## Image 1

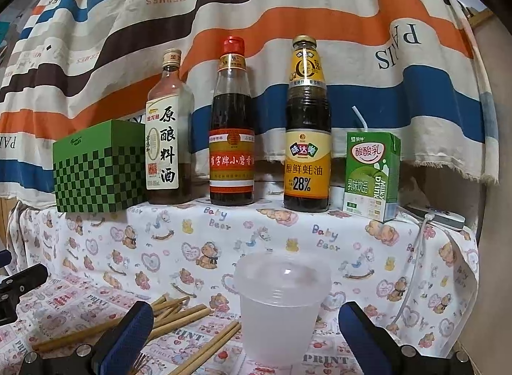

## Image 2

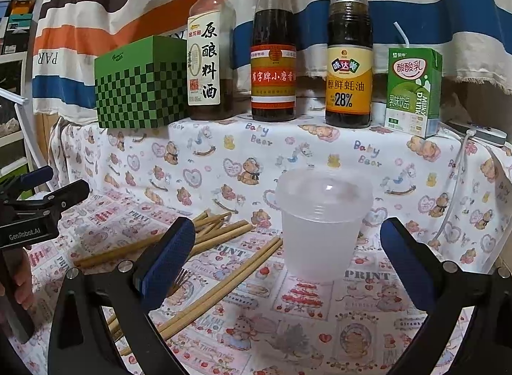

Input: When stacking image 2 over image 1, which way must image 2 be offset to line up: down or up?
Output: down
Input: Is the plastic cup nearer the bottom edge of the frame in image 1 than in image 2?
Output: yes
